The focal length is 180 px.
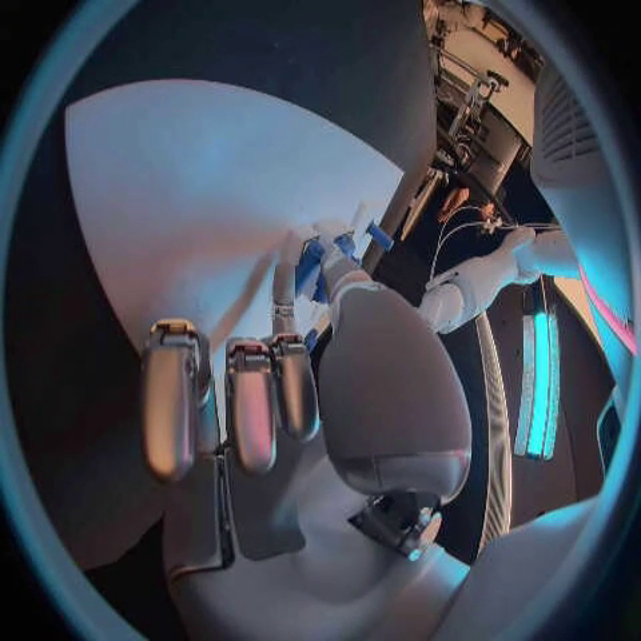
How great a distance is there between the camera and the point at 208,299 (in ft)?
0.309

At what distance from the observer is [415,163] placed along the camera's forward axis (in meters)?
0.307

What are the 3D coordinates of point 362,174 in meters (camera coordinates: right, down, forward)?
(0.045, -0.114, 0.152)

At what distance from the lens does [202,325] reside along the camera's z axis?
0.328 ft

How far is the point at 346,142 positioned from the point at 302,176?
46mm

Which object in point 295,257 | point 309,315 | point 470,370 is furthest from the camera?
point 470,370

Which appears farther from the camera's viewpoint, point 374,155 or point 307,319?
point 307,319

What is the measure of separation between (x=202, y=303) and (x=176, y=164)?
0.062 meters

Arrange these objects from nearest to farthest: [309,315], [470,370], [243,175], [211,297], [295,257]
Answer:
1. [243,175]
2. [211,297]
3. [295,257]
4. [309,315]
5. [470,370]

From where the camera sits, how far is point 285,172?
0.284 feet

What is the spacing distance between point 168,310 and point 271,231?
0.071 meters

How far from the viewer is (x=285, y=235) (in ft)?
0.394

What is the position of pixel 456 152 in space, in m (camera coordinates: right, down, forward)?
(0.484, -0.463, 0.409)

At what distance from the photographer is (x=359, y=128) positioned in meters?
0.107

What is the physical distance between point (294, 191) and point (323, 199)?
0.037 metres

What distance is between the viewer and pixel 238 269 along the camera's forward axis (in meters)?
0.102

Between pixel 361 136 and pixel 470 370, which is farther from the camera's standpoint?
pixel 470 370

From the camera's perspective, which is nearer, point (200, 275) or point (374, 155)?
point (200, 275)

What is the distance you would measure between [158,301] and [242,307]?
6.5 centimetres

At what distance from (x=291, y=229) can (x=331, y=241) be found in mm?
33

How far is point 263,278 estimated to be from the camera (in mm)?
129

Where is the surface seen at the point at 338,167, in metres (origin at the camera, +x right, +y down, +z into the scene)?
(0.017, -0.093, 0.119)

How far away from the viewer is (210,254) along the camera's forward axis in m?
0.079
